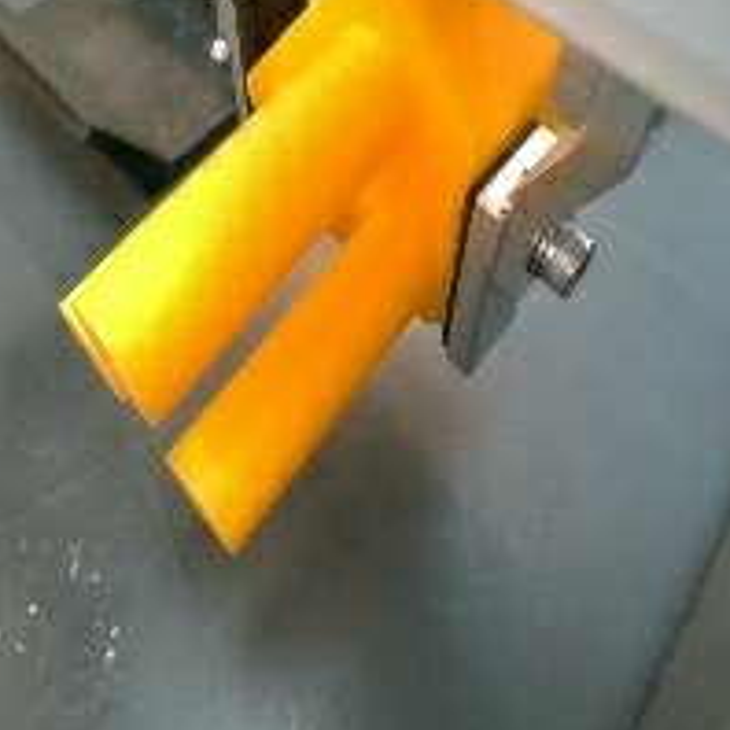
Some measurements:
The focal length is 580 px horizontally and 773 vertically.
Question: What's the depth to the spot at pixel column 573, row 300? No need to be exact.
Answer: roughly 21 centimeters

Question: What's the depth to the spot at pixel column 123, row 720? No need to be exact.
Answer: roughly 15 centimeters

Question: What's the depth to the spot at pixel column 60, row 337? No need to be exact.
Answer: roughly 19 centimeters

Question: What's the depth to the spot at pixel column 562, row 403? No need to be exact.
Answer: roughly 19 centimeters

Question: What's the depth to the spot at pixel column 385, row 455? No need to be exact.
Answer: roughly 18 centimeters

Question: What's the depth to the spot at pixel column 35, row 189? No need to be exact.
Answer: roughly 22 centimeters

